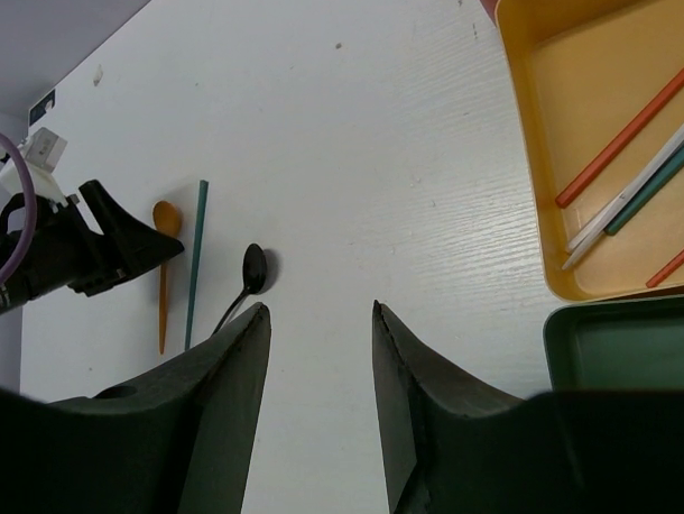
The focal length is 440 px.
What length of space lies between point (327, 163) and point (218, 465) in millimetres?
330

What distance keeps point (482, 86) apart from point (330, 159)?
0.138 meters

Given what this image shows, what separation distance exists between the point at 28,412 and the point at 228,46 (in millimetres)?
528

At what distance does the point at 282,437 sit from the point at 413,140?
277 millimetres

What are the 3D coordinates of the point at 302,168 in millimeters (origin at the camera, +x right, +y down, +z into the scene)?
(-37, -81, 408)

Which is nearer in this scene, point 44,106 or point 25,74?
point 25,74

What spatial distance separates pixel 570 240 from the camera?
0.266 metres

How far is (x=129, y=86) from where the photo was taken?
614 millimetres

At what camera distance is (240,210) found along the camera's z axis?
1.479 feet

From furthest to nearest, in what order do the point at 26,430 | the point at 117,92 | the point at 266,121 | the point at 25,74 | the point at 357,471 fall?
the point at 25,74
the point at 117,92
the point at 266,121
the point at 357,471
the point at 26,430

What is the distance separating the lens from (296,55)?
0.427 meters

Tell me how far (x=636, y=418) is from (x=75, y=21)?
0.806 m

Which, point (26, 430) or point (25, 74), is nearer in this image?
point (26, 430)

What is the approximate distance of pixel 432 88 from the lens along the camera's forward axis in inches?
13.32

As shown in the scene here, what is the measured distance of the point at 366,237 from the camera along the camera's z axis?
35.9 centimetres

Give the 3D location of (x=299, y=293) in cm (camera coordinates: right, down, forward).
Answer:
(-3.8, 3.3, 39.3)

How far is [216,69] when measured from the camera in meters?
0.499

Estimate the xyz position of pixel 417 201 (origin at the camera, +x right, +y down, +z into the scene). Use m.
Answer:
(0.058, -0.042, 0.335)

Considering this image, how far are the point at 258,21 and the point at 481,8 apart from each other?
0.248 meters

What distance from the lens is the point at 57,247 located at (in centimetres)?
37.9

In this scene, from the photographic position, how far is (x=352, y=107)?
1.251 feet

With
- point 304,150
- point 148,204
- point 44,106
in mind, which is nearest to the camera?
point 304,150

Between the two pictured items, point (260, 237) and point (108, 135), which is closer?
point (260, 237)
